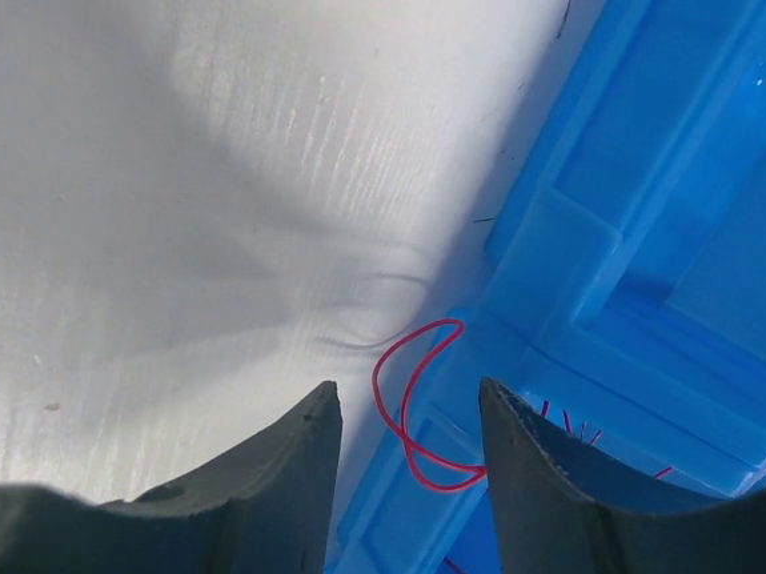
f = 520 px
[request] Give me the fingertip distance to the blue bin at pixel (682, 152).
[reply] 9.9 cm
